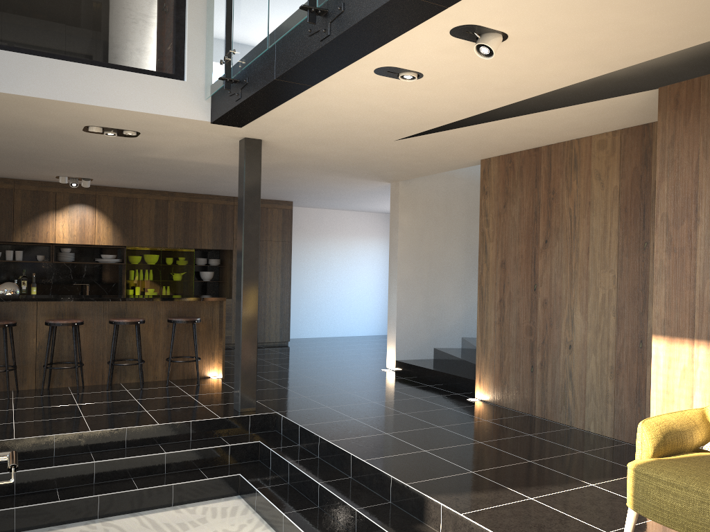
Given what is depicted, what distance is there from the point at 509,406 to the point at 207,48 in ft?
15.0

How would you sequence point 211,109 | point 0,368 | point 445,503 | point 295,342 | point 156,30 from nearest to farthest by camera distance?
1. point 445,503
2. point 211,109
3. point 0,368
4. point 295,342
5. point 156,30

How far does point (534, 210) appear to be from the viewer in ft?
20.3

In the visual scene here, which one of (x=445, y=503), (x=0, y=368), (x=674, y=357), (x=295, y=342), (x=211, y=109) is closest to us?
(x=445, y=503)

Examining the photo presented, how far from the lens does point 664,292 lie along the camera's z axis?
161 inches

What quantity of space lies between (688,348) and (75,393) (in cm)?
598

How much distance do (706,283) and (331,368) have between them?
5785 mm

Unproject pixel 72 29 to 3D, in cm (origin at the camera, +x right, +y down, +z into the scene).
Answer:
(-1159, -1006, 2521)

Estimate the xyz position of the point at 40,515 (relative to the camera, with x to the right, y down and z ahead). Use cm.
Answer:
(-232, 178, 454)

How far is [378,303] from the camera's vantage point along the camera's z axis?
44.5 feet

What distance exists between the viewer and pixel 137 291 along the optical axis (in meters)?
10.6

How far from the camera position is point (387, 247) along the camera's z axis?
44.8 feet

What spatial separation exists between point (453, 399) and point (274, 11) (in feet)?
14.9

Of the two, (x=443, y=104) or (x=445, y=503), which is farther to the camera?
(x=443, y=104)

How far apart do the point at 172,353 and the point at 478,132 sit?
15.0 ft

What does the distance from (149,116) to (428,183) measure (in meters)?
4.60

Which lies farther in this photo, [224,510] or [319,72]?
[224,510]

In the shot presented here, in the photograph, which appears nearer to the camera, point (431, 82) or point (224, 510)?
point (431, 82)

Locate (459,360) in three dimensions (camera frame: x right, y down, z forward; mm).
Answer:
(1349, 1115, 7951)

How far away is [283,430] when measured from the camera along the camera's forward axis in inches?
232

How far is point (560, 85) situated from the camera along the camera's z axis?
13.6 feet

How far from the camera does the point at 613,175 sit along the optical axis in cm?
539

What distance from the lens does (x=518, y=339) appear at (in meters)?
6.35
